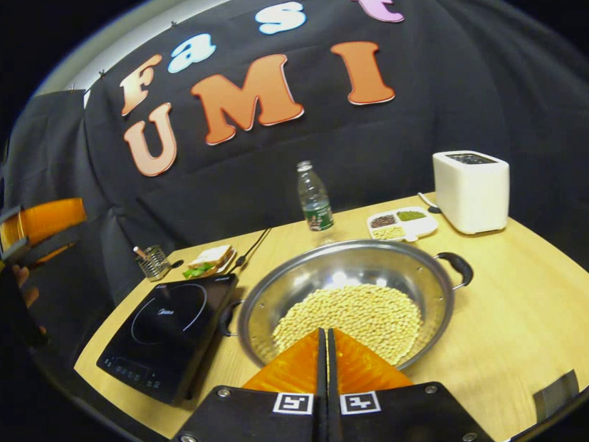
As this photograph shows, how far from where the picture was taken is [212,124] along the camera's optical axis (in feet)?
2.307

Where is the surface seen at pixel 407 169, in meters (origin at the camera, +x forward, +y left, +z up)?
(0.704, -0.385, 0.210)

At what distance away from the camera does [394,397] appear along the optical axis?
5.4 cm

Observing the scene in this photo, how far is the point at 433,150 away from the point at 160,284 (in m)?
0.957

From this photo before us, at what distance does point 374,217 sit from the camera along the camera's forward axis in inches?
22.74

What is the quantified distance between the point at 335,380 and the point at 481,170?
0.433m

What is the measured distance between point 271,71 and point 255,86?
8.1cm

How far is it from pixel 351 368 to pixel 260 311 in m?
0.249

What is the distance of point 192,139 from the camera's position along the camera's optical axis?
73.5cm

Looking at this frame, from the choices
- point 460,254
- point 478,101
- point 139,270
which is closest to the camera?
point 460,254

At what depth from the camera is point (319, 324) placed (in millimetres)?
293

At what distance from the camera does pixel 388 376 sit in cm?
7.6

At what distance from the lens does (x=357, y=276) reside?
0.356 metres

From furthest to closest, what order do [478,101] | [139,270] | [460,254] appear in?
[139,270]
[478,101]
[460,254]

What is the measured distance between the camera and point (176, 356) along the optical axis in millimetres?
245

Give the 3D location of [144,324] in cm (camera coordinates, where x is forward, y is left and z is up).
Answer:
(33.5, 31.1, -22.3)

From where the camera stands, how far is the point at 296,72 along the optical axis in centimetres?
60.4

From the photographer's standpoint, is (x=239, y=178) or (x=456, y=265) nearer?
(x=456, y=265)

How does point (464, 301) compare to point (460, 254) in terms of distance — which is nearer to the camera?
point (464, 301)

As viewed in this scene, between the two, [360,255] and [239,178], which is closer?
[360,255]

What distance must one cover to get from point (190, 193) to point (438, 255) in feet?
2.806

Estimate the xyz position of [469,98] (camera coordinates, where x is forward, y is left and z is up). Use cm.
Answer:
(53.0, -62.2, 54.1)

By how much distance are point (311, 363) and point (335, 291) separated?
0.868 ft
